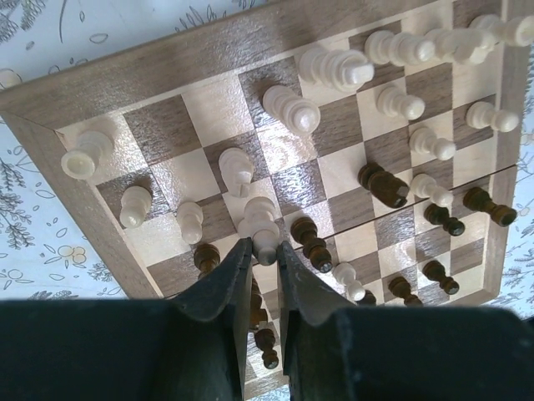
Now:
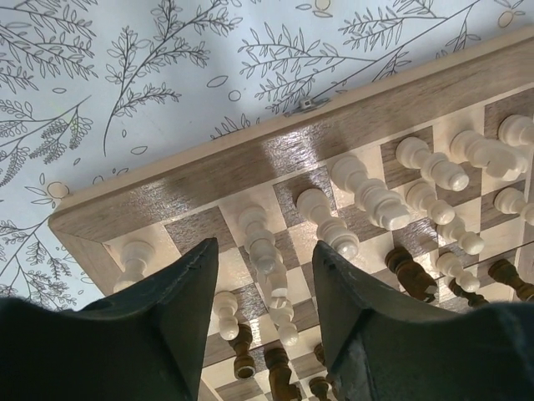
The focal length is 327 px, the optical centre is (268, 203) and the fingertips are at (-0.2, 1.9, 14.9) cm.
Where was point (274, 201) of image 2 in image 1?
[240, 95]
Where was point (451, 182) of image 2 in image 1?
[417, 52]
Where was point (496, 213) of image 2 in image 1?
[468, 131]
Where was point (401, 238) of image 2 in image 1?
[373, 152]
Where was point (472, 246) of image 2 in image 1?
[443, 150]
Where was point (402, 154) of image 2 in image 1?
[370, 47]
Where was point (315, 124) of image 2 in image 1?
[281, 7]
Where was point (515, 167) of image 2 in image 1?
[481, 44]
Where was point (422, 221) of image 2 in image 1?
[394, 133]
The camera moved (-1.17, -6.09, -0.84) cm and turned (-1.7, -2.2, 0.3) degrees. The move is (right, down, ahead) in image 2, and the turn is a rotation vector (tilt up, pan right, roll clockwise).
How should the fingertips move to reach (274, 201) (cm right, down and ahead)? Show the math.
Same point in image 1: (240, 95)
Lens distortion: small
Corrected for the turn = (240, 95) rotated by (1.7, 2.2, -0.3) degrees = (252, 85)
Disparity in y = 85 - 201 = -116 px
Pixels from centre = 85 - 203 = -118 px
Depth = (focal length × move down - pixels from centre × move ahead) / disparity = (327 × (-6.09) - (-118) × (-0.84)) / (-116) = (-1991.43 - 99.12) / (-116) = -2090.55 / (-116) = 18.0 cm
Right of the camera = (x - centre x) × depth / focal length = (274 - 268) × 18.0 / 327 = 0.3 cm
Down from the camera = (y - centre y) × depth / focal length = (201 - 203) × 18.0 / 327 = -0.1 cm
From the fingertips = (right, down, depth) - fingertips = (0.3, -0.1, 18.0) - (-0.2, 1.9, 14.9) = (0.5, -2.0, 3.1) cm
Between the fingers? no
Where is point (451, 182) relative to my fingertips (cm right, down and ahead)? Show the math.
Same point in image 1: (417, 52)
Lens distortion: small
Corrected for the turn = (417, 52) rotated by (1.7, 2.2, -0.3) degrees = (434, 36)
Disparity in y = 36 - 182 = -146 px
Pixels from centre = 36 - 203 = -167 px
Depth = (focal length × move down - pixels from centre × move ahead) / disparity = (327 × (-6.09) - (-167) × (-0.84)) / (-146) = (-1991.43 - 140.28) / (-146) = -2131.71 / (-146) = 14.6 cm
Right of the camera = (x - centre x) × depth / focal length = (451 - 268) × 14.6 / 327 = 8.2 cm
Down from the camera = (y - centre y) × depth / focal length = (182 - 203) × 14.6 / 327 = -0.9 cm
From the fingertips = (right, down, depth) - fingertips = (8.2, -0.9, 14.6) - (-0.2, 1.9, 14.9) = (8.4, -2.8, -0.3) cm
Between the fingers? no
